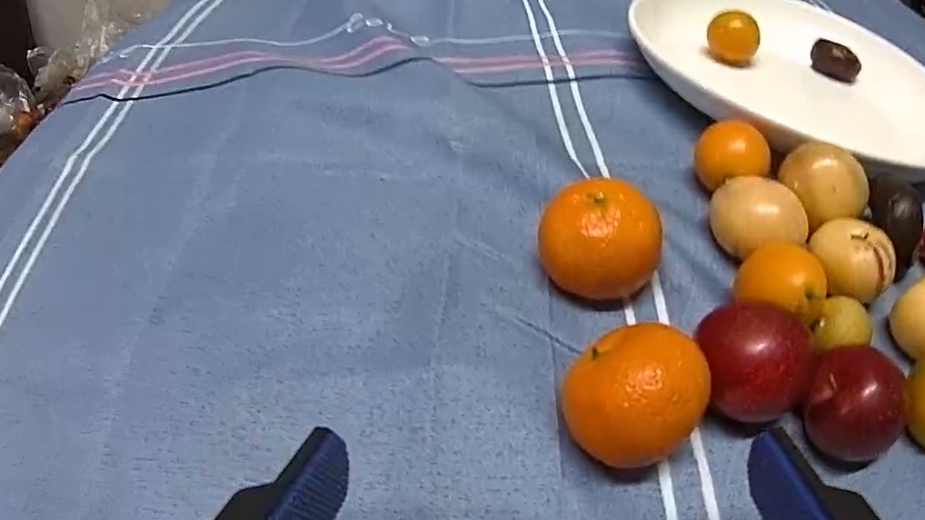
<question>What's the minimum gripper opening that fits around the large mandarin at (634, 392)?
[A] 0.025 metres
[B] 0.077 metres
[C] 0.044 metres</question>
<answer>C</answer>
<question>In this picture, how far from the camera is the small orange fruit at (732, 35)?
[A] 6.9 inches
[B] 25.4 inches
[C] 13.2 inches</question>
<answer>C</answer>
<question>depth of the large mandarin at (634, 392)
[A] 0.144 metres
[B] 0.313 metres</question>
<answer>A</answer>
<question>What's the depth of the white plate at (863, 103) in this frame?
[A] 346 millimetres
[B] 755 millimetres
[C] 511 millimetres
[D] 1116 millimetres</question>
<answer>A</answer>
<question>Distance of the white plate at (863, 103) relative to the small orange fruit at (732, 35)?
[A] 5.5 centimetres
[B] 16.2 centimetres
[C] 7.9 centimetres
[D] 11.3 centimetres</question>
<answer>D</answer>
